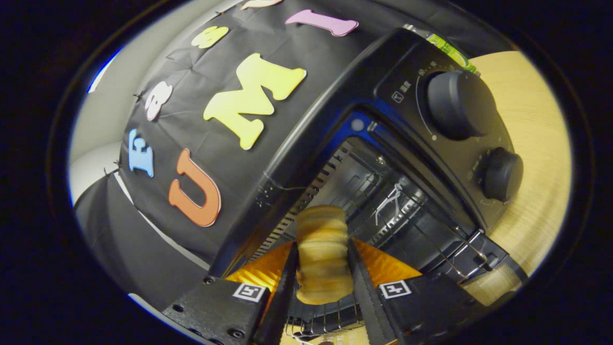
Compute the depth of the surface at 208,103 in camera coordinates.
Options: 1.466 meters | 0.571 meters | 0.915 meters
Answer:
0.571 meters
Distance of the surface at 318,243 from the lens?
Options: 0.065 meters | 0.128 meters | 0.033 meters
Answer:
0.128 meters
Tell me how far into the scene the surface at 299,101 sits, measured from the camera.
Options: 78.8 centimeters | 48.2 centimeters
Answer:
48.2 centimeters
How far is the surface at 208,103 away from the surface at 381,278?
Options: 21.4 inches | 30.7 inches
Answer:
30.7 inches
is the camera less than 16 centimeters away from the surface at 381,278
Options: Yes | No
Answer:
Yes
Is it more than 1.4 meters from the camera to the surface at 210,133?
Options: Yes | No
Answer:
No
